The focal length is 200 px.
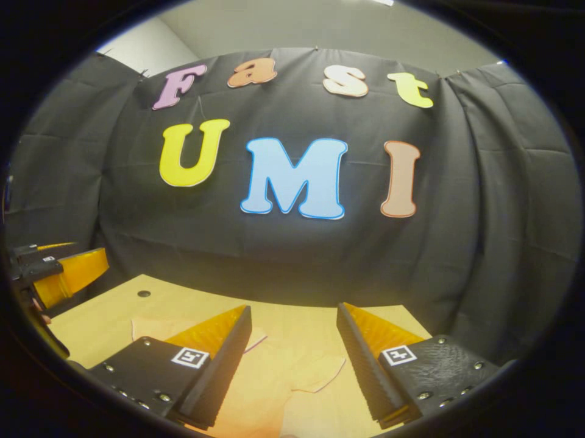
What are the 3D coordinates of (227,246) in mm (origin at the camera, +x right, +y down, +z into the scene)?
(-219, 105, 627)

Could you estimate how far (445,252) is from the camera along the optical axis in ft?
1.80

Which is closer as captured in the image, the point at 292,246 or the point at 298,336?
the point at 298,336

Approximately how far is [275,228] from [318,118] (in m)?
0.46

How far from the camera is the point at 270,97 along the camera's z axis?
2.032ft

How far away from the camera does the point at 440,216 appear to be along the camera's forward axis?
0.56m

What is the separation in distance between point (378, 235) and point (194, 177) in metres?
0.67

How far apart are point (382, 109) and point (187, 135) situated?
30.62 inches

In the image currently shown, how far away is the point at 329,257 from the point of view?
1.995ft

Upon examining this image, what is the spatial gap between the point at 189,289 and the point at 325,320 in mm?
494

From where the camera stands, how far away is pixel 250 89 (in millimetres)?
627

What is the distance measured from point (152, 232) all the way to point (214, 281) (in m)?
0.34

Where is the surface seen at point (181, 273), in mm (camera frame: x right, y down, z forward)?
(-429, 235, 637)

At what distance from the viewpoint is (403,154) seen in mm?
565

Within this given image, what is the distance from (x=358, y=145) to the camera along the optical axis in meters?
0.59

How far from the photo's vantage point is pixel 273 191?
0.62 meters

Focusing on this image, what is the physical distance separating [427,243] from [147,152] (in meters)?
1.22

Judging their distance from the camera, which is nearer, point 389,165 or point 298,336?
point 298,336

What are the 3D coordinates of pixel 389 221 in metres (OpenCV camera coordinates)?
(0.321, 0.009, 0.589)

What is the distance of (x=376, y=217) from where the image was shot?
0.59 metres

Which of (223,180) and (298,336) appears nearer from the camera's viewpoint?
(298,336)
